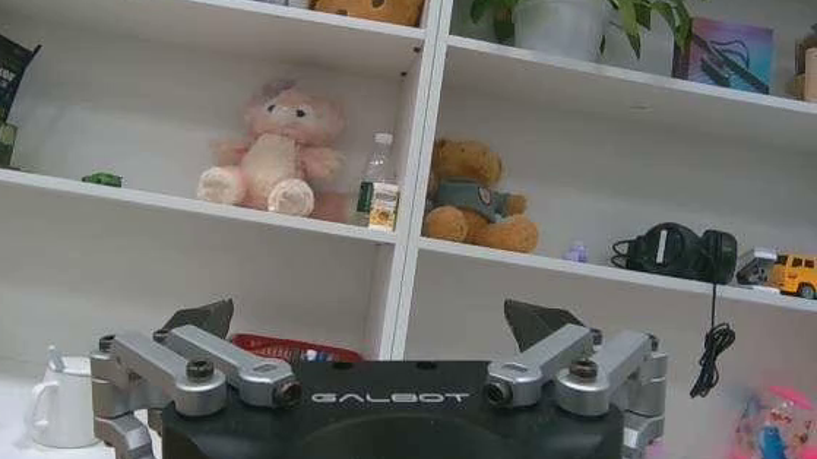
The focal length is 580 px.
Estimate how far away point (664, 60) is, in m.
1.24
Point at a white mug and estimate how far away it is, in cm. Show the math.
Location: (63, 405)
Edges: (62, 355), (62, 448)
Size in pixels = 448 - 355 = 93 px
True size ≈ 11.4 cm
Depth = focal length · true size / size in pixels = 580 · 11.4 / 93 = 71.1 cm
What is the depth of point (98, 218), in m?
1.13
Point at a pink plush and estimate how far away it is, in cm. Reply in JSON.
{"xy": [274, 158], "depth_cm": 103.4}
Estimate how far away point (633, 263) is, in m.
1.08
